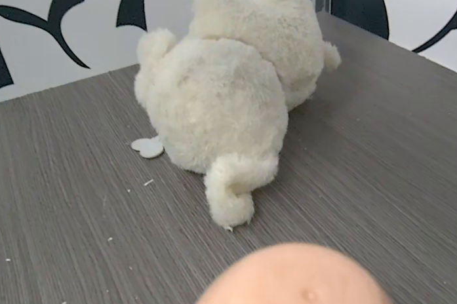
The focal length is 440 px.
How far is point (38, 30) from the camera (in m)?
0.57
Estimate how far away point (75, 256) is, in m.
0.32
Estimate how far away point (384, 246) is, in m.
0.32
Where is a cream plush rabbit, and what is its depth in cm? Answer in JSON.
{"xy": [226, 103], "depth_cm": 32.0}
